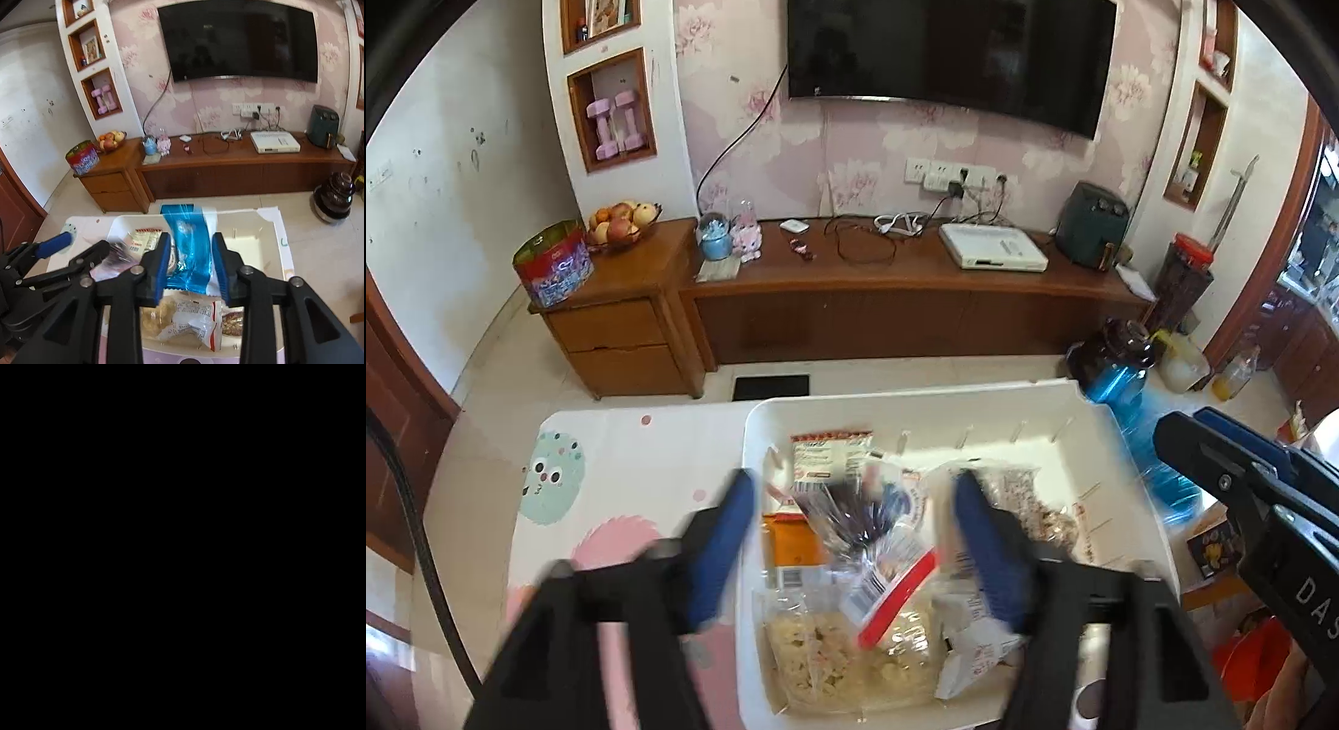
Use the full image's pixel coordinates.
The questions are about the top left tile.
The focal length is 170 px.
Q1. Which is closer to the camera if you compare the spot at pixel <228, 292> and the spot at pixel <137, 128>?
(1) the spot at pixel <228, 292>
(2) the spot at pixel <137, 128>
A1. 1

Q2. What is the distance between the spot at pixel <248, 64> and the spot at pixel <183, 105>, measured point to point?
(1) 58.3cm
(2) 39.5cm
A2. 1

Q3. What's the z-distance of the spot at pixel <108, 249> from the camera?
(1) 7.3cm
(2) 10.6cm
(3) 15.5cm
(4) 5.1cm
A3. 3

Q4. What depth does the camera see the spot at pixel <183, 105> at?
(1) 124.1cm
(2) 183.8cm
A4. 1

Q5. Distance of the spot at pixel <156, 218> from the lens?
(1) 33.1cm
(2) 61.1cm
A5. 1

